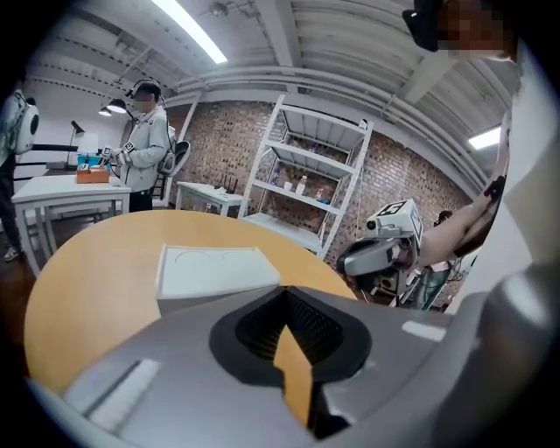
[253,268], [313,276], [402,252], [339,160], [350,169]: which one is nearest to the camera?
[402,252]

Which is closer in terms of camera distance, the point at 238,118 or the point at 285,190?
the point at 285,190

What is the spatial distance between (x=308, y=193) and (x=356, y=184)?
0.69 metres

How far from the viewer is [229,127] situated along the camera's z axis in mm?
1997

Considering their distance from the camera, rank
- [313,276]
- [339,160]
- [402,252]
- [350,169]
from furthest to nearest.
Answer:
[339,160]
[350,169]
[313,276]
[402,252]

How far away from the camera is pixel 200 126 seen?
84.11 inches

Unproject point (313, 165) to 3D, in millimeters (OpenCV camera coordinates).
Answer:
(419, -730, 1579)

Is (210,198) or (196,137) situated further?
(196,137)

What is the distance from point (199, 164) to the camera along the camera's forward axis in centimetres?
226.0

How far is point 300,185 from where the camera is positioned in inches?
50.10

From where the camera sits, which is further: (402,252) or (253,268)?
(253,268)

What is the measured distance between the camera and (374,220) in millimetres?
204

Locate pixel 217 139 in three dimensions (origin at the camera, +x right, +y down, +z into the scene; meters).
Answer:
(-1.183, -1.562, 2.090)

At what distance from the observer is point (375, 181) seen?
1558 millimetres

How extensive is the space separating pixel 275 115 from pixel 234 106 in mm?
1649

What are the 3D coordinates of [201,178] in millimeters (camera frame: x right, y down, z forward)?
(-1546, -881, 2287)

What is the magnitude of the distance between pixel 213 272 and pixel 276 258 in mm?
331

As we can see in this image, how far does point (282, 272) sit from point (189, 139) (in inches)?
131.37

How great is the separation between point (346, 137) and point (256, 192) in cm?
145.0

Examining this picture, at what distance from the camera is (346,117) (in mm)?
1251

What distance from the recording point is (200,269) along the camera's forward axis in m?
0.23

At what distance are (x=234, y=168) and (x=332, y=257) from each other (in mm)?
2160

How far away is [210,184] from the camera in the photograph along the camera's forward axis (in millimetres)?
2256
